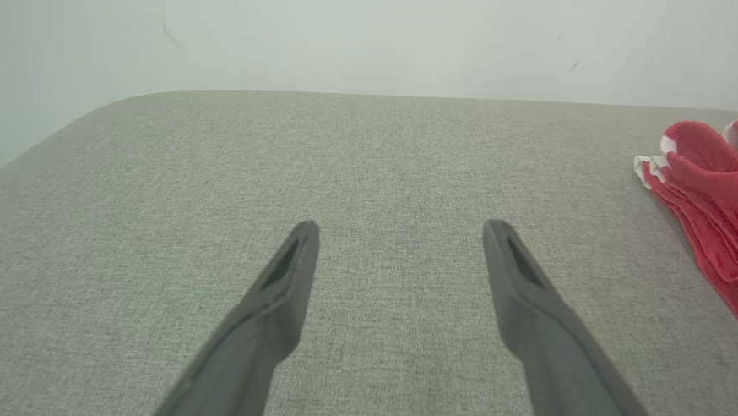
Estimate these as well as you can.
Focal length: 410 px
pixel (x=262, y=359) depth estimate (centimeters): 7.7
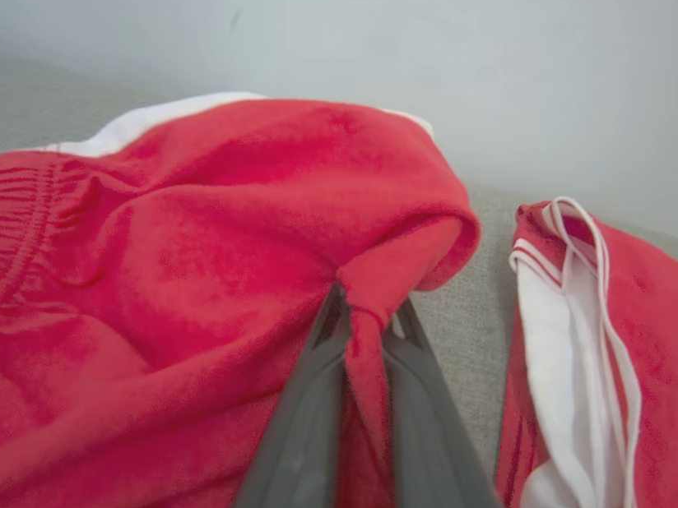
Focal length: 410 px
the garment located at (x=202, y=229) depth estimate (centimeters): 15.7
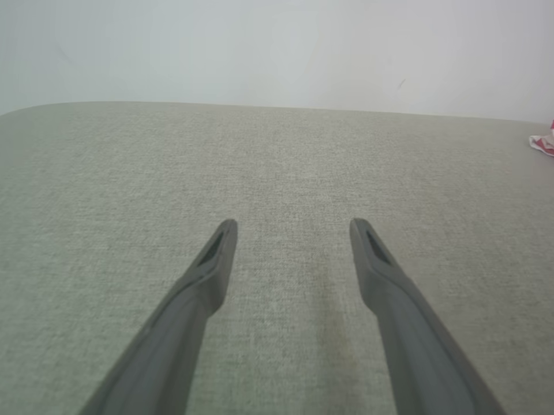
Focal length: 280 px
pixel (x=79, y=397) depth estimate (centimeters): 10.9
